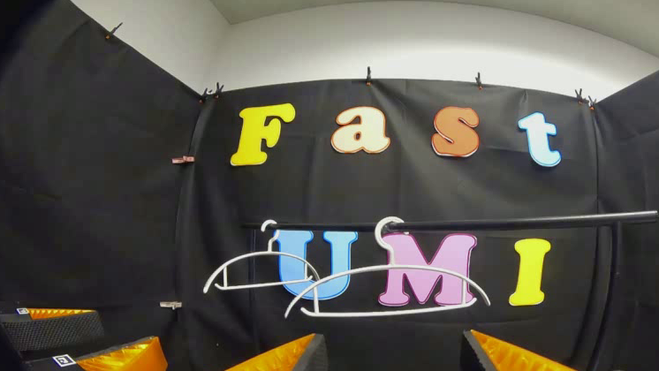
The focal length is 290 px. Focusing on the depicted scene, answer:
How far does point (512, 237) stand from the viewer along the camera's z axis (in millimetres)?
853

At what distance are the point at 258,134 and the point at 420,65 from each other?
40.40 inches

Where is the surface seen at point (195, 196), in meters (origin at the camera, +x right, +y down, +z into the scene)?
(-0.618, 0.044, 1.196)

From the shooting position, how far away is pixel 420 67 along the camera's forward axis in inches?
57.98

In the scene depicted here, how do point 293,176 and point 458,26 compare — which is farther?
point 458,26

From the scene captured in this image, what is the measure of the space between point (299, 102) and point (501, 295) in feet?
3.99

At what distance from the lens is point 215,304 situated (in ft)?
3.43

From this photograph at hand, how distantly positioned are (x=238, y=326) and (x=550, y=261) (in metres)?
1.29

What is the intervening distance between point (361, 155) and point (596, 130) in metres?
1.17

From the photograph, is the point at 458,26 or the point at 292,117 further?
the point at 458,26

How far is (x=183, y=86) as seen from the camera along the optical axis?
3.936 ft

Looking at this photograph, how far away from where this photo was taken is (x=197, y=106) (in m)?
1.32

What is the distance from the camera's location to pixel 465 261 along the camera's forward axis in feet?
2.83

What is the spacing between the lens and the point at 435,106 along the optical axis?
110.3 centimetres

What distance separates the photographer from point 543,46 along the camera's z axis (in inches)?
54.15

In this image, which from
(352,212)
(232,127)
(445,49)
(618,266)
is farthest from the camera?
(445,49)

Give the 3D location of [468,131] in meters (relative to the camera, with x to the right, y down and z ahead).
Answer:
(0.555, -0.264, 1.035)
